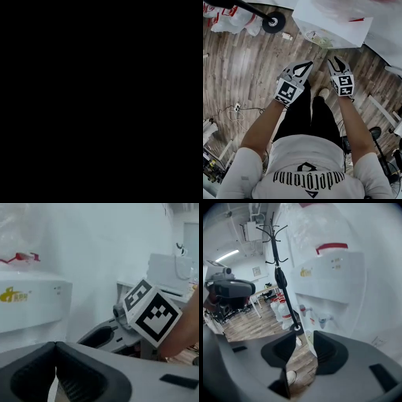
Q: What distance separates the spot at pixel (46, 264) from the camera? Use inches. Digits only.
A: 19.8
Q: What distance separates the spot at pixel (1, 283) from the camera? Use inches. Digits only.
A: 5.9
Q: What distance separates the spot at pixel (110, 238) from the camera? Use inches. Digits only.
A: 32.3
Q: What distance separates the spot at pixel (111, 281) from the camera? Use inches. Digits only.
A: 37.9
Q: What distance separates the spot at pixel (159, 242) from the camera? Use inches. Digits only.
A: 57.6
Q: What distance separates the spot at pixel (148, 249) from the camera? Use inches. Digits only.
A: 54.0
